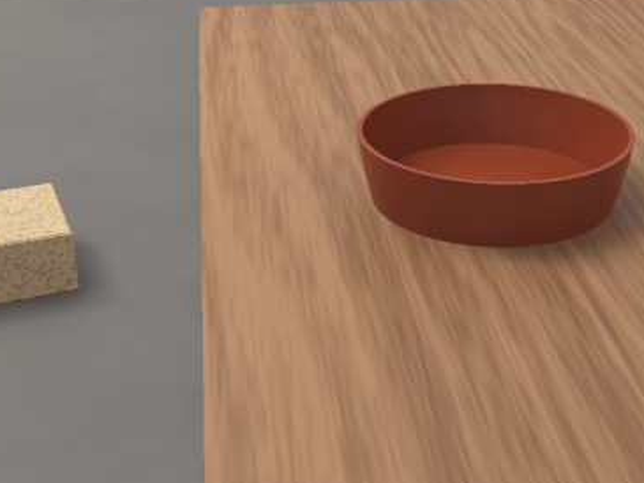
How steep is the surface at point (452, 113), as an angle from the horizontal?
79 degrees
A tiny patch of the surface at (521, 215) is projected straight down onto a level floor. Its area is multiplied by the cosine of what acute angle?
78 degrees
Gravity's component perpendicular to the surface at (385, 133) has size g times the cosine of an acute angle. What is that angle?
79 degrees
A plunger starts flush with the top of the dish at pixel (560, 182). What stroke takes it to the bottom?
25 millimetres
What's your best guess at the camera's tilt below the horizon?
27 degrees
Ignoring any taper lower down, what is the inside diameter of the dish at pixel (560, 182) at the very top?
103 millimetres
